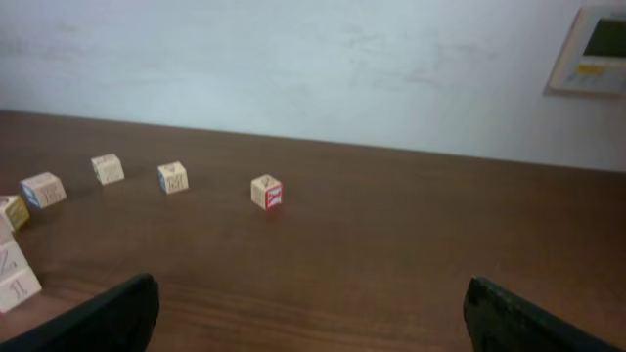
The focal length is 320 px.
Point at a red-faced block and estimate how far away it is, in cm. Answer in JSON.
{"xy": [266, 192], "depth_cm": 40.8}
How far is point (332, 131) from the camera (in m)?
0.63
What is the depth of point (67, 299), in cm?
28.4
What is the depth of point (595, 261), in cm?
37.3
